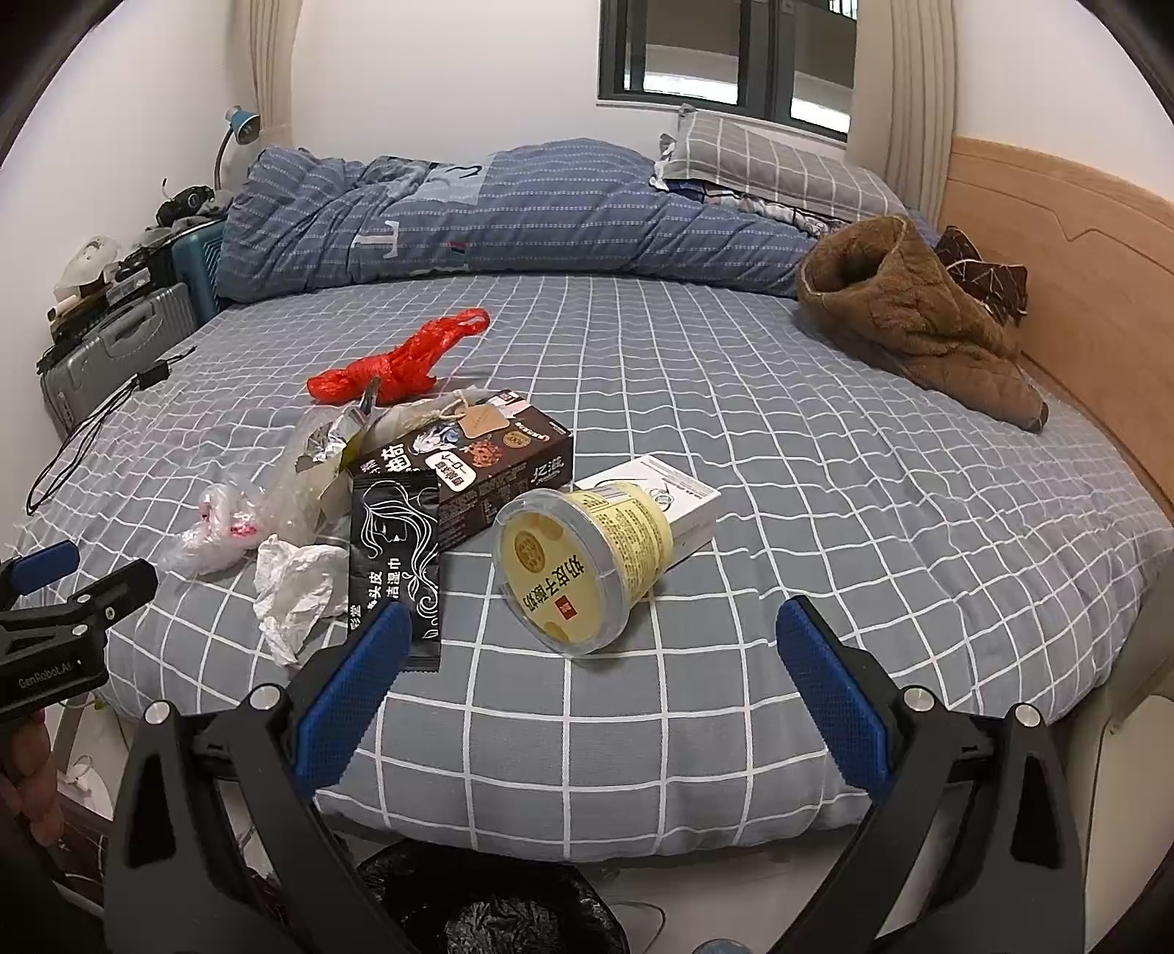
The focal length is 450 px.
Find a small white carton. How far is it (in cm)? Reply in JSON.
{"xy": [690, 505], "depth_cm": 27.6}
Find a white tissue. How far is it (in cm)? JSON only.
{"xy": [299, 581], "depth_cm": 21.5}
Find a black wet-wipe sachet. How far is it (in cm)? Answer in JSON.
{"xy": [393, 508], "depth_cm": 24.9}
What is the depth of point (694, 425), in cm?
42.5
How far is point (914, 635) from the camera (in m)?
0.237
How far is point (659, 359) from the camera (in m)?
0.557
